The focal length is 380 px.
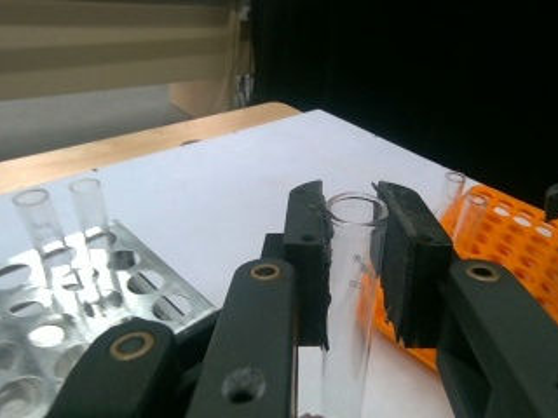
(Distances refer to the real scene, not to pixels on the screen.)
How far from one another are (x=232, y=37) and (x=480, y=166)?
1304 millimetres

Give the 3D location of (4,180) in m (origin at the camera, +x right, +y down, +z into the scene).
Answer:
(-0.299, -0.032, 0.439)

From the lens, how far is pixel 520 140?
3.208 ft

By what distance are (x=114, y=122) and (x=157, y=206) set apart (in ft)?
6.287

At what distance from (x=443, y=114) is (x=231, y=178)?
0.913 meters

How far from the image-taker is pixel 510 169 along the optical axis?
1018 millimetres

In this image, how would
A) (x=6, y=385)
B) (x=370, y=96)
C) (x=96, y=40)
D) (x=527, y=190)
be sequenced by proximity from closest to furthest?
(x=6, y=385), (x=527, y=190), (x=370, y=96), (x=96, y=40)

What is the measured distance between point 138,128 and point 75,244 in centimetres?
200.1

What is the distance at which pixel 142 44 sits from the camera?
161.3cm

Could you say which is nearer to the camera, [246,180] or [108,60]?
[246,180]

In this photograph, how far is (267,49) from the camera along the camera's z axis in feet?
4.794

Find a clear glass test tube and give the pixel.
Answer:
(353,262)

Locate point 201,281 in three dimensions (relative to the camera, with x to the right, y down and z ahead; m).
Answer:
(-0.063, 0.060, 0.320)

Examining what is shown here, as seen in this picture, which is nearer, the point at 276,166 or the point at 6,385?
the point at 6,385

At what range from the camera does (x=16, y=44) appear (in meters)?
1.340

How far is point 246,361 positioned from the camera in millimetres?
53

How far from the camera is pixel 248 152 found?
51.8cm

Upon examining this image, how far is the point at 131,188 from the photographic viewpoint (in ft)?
1.372
